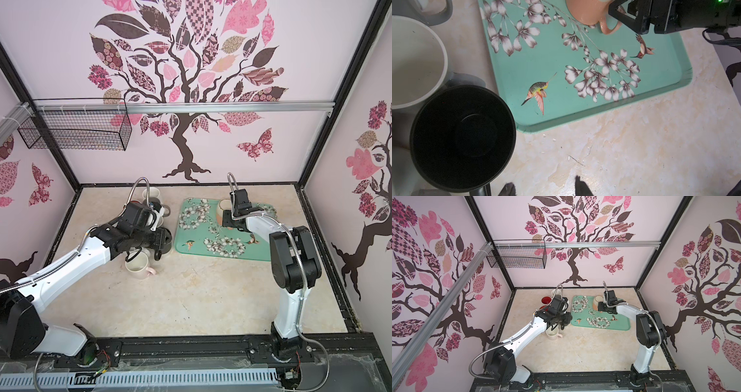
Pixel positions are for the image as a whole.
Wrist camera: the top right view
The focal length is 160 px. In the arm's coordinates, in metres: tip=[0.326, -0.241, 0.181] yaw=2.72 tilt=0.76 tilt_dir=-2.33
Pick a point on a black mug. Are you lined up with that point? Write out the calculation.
Black mug: pixel (462, 138)
Where the gripper would land if lowered vertically: (511, 162)
Offset right in the picture: about -0.071 m
Offset up in the picture: about 0.035 m
Picture right, in the arm's axes = (cos(yaw), sin(yaw)) = (cos(2.72), sin(2.72)) = (-0.912, 0.409)
Picture up, in the arm's axes = (-sin(yaw), cos(yaw)) = (-0.409, -0.912)
Move = offset right * picture right + offset up * picture up = -0.071 * (-0.912, 0.409) + 0.035 * (-0.409, -0.912) = (0.050, -0.061) m
Goal = tip + move = (0.326, -0.241) + (0.050, -0.061) = (0.376, -0.302) m
Distance to move = sqrt(0.050^2 + (-0.061)^2) = 0.079 m
Lined up (within 0.02 m)? 0.079 >= 0.02, so no
